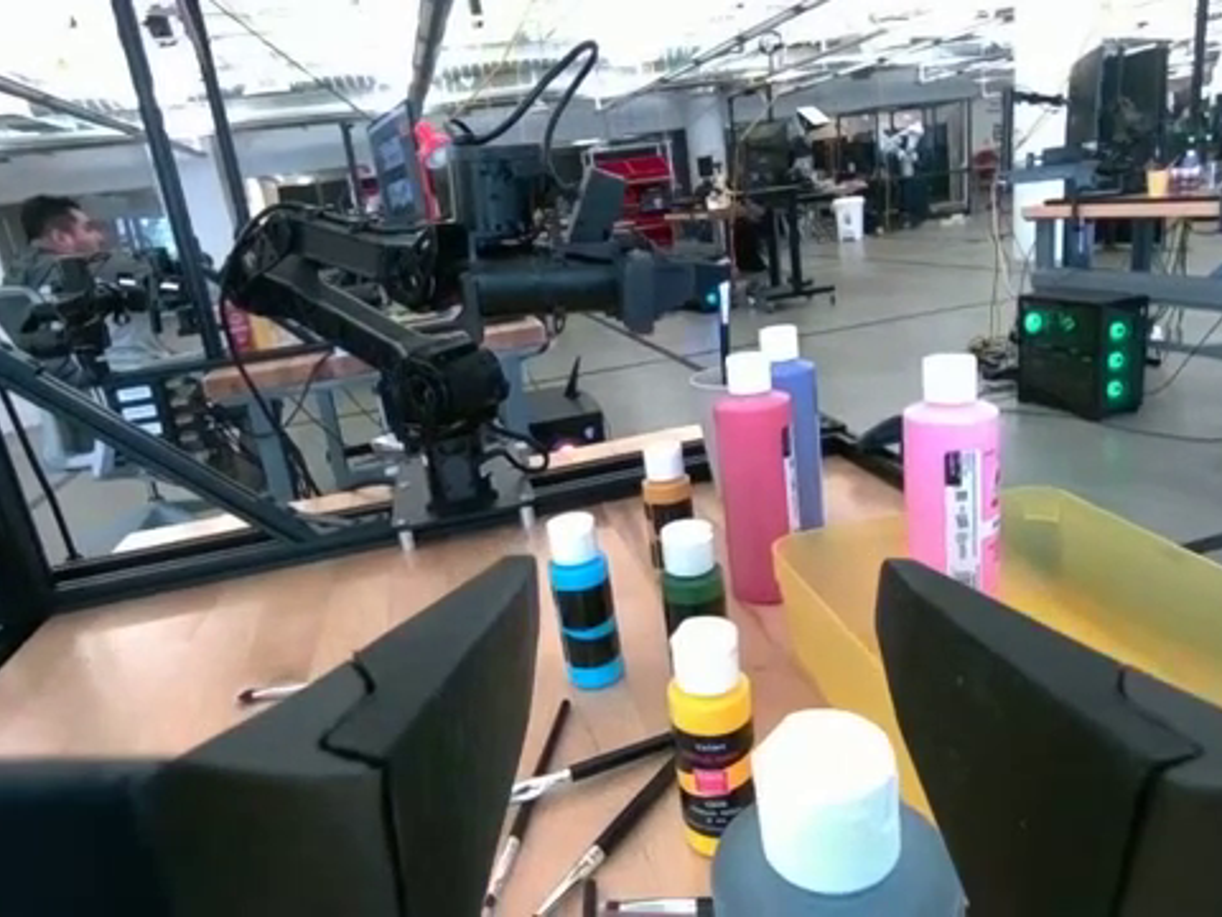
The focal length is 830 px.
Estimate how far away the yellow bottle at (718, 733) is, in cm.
33.4
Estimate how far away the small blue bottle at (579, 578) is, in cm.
48.7
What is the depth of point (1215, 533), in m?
2.307
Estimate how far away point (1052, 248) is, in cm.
365.6
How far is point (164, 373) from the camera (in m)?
1.893
